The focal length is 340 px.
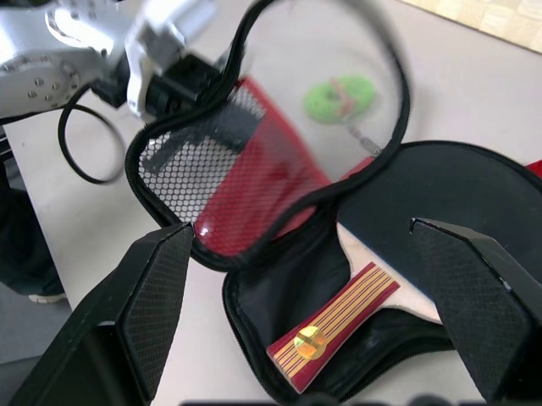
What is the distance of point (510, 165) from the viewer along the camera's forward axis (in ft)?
0.936

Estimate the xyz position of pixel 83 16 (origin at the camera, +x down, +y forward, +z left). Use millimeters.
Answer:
(-139, 243, 137)

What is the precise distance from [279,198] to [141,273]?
212 millimetres

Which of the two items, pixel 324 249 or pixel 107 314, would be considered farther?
pixel 324 249

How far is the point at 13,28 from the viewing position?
0.736 feet

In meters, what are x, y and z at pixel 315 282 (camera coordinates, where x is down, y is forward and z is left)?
(0.060, 0.248, -0.036)

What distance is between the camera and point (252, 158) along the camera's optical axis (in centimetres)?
26.9

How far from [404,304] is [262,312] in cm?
10.0

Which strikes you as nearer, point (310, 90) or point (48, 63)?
point (48, 63)

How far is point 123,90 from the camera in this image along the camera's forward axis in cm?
26.2

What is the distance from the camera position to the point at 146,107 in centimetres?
25.8

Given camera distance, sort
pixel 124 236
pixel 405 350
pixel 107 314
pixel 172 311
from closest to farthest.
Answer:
pixel 107 314 < pixel 172 311 < pixel 405 350 < pixel 124 236

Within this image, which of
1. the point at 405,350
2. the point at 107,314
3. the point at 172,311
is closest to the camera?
the point at 107,314

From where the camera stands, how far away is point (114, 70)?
10.13 inches

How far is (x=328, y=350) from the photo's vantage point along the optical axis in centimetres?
21.5

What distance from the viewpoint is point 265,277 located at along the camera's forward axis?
25.4 centimetres

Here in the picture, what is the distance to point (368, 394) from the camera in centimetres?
21.8

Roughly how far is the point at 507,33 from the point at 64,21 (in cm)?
48.9

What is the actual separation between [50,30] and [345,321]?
29.2 centimetres

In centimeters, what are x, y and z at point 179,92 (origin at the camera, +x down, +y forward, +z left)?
(-8.2, 24.5, 6.5)

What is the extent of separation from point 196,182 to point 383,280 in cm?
15.7

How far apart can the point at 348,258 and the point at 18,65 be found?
0.893 ft

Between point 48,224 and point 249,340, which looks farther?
point 48,224
